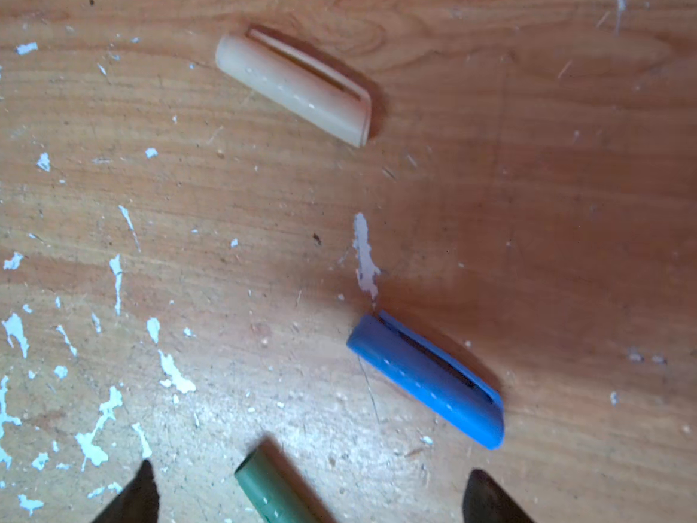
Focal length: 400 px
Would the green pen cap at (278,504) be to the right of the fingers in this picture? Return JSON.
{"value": false}

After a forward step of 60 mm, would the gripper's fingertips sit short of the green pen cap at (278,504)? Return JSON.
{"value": false}

